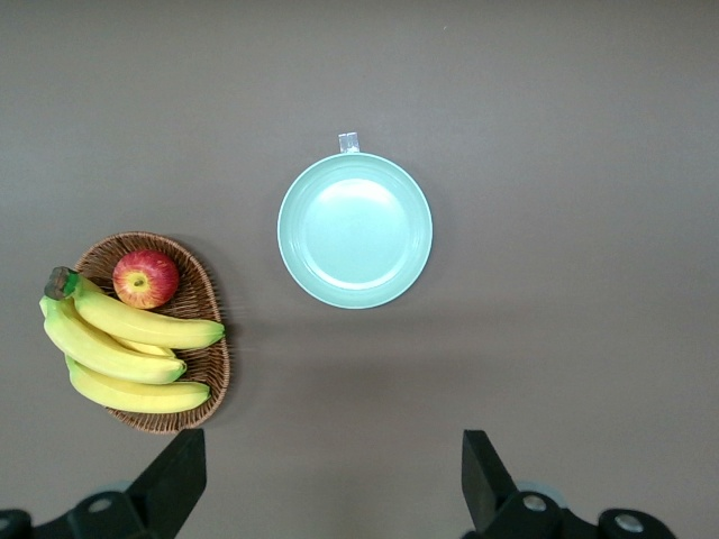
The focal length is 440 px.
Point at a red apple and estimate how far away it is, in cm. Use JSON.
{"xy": [146, 275], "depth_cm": 53.3}
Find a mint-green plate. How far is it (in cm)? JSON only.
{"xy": [355, 218], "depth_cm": 56.7}
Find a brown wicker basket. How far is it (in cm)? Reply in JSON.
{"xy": [193, 300], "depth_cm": 58.9}
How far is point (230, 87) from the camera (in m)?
0.561
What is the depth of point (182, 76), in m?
0.563
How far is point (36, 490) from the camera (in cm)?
65.5
